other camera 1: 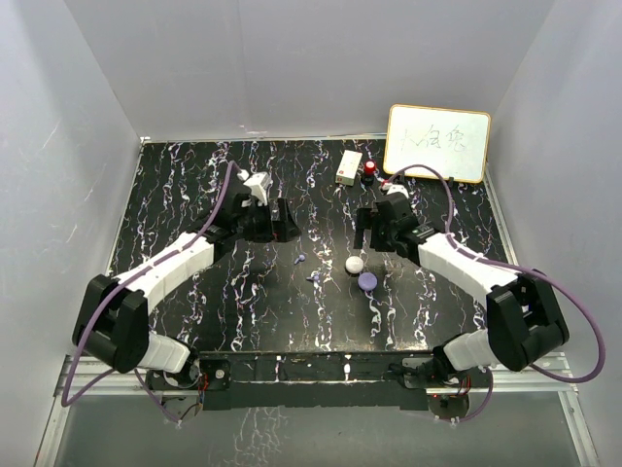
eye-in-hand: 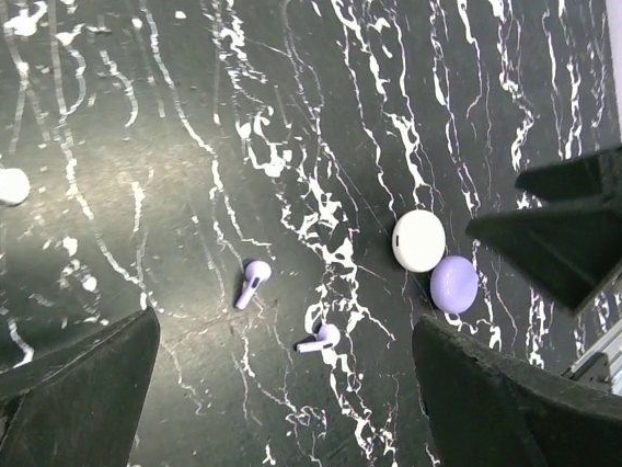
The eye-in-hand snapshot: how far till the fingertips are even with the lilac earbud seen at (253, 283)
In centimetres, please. About 8.2 centimetres.
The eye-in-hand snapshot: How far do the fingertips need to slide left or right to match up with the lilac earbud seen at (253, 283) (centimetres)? Should be 2.0 centimetres left.
